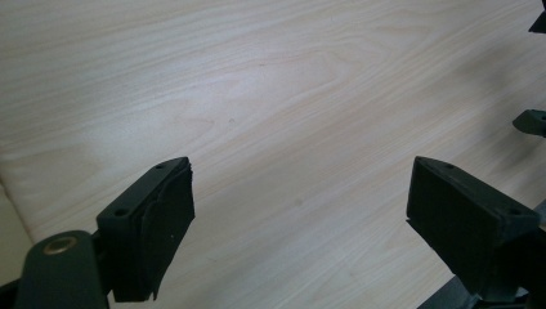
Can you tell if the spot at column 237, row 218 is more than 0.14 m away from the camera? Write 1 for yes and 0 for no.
1
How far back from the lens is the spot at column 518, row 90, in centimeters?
Maybe 32.2 cm.
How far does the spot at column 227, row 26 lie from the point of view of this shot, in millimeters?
The camera is 211 mm from the spot at column 227, row 26.
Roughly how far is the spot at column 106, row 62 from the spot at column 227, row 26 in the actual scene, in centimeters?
My estimate is 8.8 cm.
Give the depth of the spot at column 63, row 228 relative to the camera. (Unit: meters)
Looks like 0.176 m.
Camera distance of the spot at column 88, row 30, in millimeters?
The camera is 181 mm from the spot at column 88, row 30.
